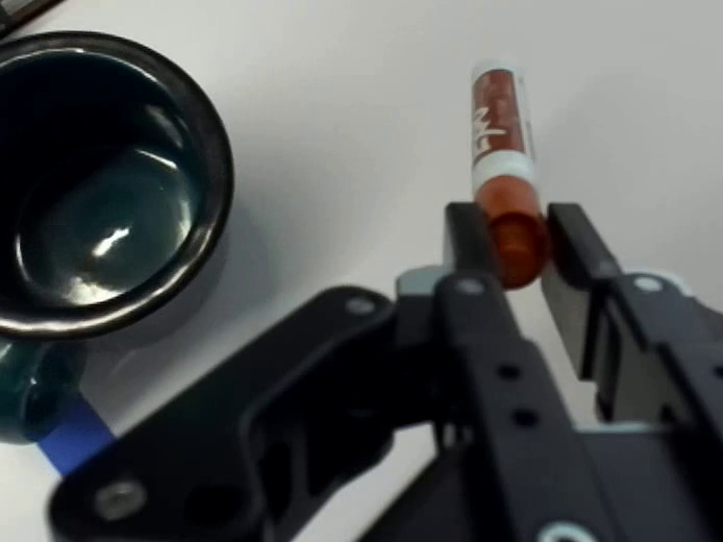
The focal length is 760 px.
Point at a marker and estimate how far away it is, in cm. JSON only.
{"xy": [507, 201], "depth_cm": 16.5}
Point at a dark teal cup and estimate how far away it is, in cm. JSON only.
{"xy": [63, 165], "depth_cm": 29.6}
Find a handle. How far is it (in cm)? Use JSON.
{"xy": [13, 378], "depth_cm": 23.4}
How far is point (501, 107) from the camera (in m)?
0.20
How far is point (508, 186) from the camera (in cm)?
17.1
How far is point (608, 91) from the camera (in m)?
0.38
